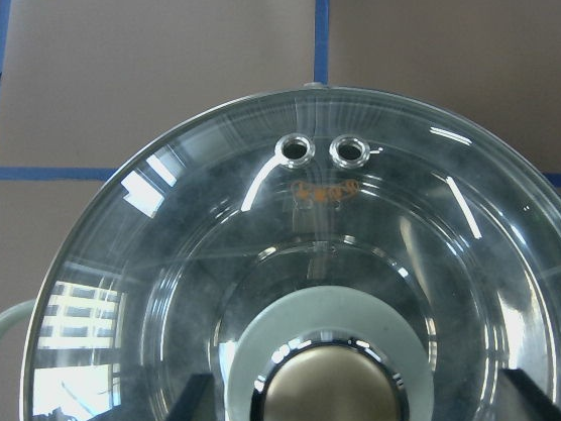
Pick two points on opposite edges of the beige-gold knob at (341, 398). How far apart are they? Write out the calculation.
Physical size ≈ 3.6 cm
Edges: (265, 398), (397, 398)
Apparent size = 397 - 265 = 132 px
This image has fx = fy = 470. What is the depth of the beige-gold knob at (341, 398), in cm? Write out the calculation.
Depth = focal length * physical size / apparent size = 470 * 3.6 / 132 = 12.8 cm
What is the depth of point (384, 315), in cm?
15.0
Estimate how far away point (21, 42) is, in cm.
35.0
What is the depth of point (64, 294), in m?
0.187
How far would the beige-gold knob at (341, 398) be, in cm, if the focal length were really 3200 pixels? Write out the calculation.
Depth = focal length * physical size / apparent size = 3200 * 3.6 / 132 = 87.3 cm
